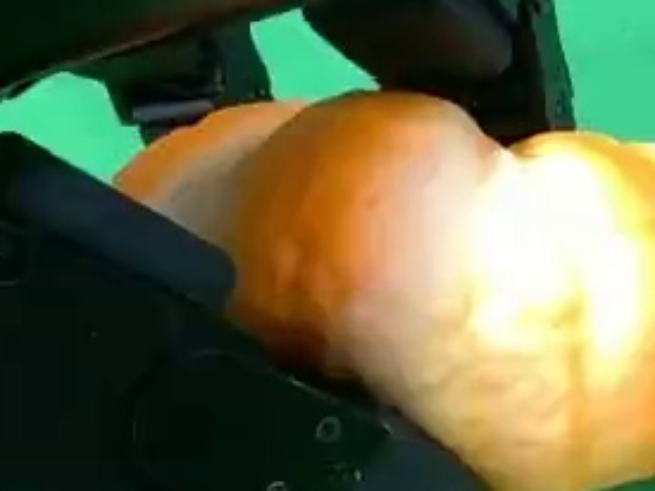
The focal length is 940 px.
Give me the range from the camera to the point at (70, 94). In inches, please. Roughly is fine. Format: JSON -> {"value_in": 11}
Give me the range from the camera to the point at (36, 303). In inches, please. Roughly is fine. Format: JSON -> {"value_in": 3}
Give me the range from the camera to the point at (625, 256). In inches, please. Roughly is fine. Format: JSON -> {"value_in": 4}
